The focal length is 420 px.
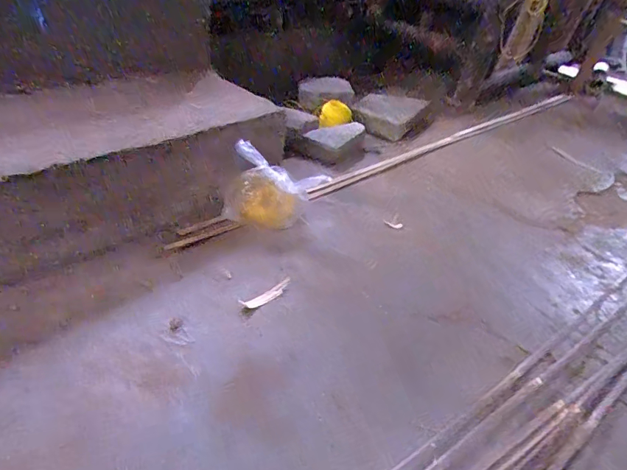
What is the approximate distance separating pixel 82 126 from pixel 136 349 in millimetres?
397

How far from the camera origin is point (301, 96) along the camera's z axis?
1.415 m

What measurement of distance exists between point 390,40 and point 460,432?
1080 mm

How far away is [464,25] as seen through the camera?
127.1cm

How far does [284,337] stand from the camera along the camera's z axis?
2.253 ft

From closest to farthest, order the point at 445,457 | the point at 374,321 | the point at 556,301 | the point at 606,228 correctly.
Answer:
the point at 445,457, the point at 374,321, the point at 556,301, the point at 606,228

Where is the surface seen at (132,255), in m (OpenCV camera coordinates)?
(-0.341, 0.039, 0.761)

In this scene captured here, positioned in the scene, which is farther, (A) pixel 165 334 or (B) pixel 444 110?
(B) pixel 444 110

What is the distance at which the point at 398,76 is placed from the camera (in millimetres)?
1325

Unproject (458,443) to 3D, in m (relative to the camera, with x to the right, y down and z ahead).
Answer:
(0.186, 0.269, 0.553)

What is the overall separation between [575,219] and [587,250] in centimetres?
12.3

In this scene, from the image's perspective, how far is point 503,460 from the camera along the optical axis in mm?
545

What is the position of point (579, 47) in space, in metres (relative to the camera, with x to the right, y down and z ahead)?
(1.224, -0.869, 2.017)

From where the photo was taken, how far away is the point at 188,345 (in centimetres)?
65.0

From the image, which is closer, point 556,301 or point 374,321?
point 374,321

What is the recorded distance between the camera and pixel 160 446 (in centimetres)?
53.2

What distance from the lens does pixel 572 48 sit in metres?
2.024

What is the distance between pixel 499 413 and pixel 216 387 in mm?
406

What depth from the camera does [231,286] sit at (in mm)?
746

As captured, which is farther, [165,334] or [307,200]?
[307,200]

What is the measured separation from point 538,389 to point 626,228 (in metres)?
0.667

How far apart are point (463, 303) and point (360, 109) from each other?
2.491 feet

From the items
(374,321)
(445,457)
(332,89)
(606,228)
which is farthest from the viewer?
(332,89)
